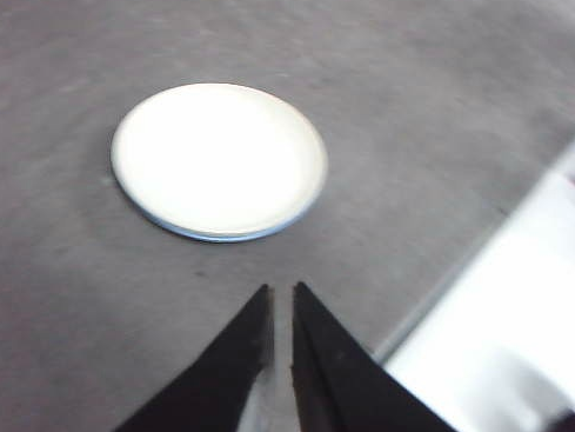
The matte cream round plate near x=221, y=161 measures 214 millimeters across.
From the viewpoint of this photo, the matte cream round plate near x=221, y=161 is 549 millimeters away.
